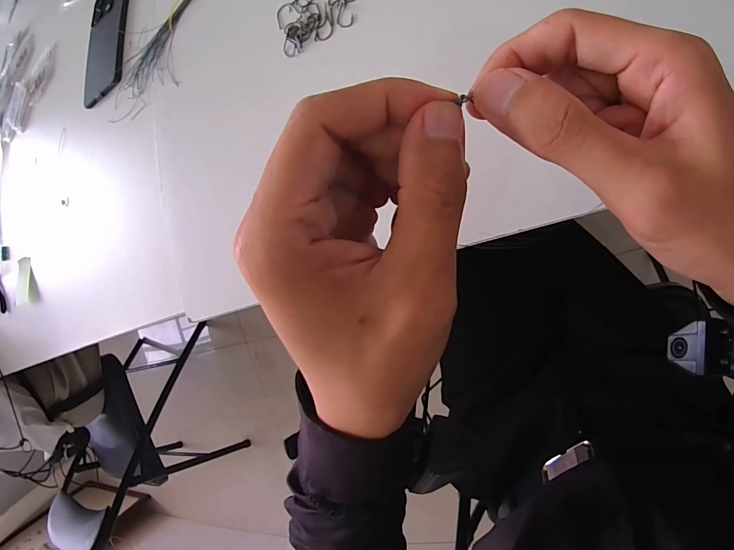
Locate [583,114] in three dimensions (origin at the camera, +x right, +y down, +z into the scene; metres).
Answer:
(0.060, -0.046, 0.105)

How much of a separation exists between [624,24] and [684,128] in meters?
0.038

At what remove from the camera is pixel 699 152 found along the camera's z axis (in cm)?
9.3

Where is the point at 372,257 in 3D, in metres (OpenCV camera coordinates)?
(0.002, -0.006, 0.136)

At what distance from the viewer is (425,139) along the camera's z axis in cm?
12.1

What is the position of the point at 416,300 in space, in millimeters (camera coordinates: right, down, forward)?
(15, 8, 127)

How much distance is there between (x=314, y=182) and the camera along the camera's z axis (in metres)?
0.120

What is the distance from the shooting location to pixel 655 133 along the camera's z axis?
0.345ft

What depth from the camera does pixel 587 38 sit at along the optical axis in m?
0.106

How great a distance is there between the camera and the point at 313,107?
0.380 ft

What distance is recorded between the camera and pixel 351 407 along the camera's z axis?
15.0 cm

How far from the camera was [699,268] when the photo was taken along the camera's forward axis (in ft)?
0.350

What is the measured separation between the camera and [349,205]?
0.153 m
